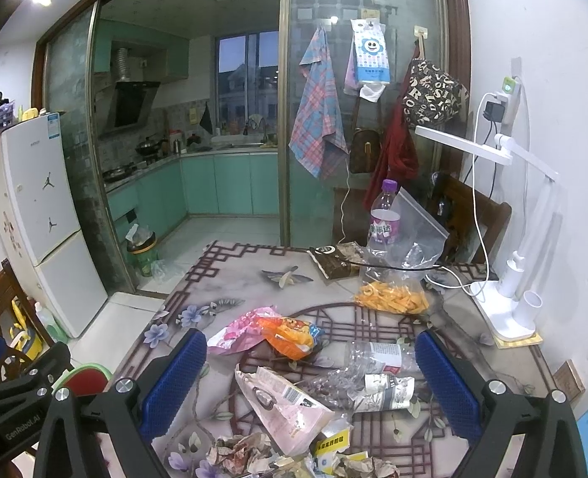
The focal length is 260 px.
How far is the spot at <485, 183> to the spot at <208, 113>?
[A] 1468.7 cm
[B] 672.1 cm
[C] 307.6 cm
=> [C]
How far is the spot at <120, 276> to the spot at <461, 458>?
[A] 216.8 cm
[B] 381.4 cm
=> [A]
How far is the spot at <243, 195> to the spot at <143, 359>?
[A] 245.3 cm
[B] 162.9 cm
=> [A]
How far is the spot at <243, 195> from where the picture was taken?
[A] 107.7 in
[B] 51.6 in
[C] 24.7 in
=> [A]
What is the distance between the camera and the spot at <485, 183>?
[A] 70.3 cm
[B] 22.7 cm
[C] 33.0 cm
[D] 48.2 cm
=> [A]
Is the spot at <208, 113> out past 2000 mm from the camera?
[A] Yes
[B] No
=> [A]
